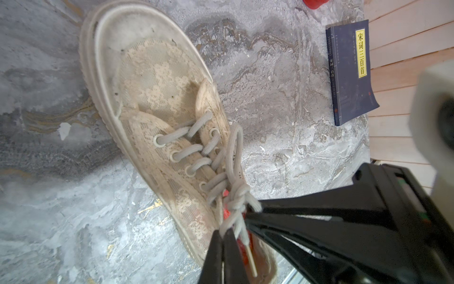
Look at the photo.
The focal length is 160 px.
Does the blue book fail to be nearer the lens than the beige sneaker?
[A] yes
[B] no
A
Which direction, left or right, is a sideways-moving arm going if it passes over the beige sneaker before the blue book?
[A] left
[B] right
B
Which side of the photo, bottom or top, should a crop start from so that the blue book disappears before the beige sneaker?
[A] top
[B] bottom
A
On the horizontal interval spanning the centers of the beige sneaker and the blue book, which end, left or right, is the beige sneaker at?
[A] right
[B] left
B
